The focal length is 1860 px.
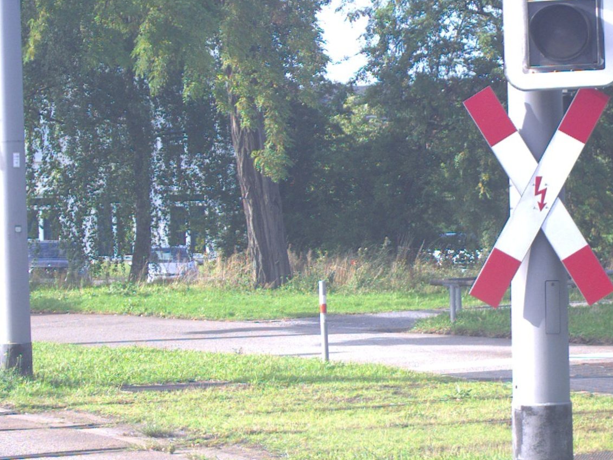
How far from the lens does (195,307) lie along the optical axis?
2941cm

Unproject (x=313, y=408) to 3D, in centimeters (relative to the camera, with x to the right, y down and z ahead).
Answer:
(6, 153, 1595)

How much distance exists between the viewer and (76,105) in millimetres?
38579

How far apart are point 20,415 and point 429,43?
2207cm

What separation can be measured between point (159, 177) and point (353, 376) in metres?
21.6

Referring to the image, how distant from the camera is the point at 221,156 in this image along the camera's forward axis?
42535 millimetres

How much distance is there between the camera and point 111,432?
1454 cm

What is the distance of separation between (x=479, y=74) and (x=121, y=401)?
26075 millimetres

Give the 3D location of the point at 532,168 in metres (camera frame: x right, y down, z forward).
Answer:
(1.28, -0.35, 10.52)

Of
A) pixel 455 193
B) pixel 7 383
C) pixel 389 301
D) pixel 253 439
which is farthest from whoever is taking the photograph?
pixel 455 193

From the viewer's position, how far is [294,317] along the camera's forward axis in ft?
93.2

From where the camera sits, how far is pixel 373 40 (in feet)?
124

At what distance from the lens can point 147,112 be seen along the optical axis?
41445mm

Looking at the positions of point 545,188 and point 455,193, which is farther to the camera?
point 455,193

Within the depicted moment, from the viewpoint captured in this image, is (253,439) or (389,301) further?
(389,301)

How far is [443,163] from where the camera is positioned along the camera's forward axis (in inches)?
1663

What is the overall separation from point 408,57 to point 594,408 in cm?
2289

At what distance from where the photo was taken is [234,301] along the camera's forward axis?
30.5m

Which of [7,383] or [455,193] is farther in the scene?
[455,193]

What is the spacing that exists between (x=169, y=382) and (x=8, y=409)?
2.53 metres

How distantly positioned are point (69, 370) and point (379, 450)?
717cm

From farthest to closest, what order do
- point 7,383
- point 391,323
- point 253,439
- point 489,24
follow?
point 489,24 > point 391,323 > point 7,383 > point 253,439

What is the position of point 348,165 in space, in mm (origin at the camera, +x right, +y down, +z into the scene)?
(956, -1454, 42631)
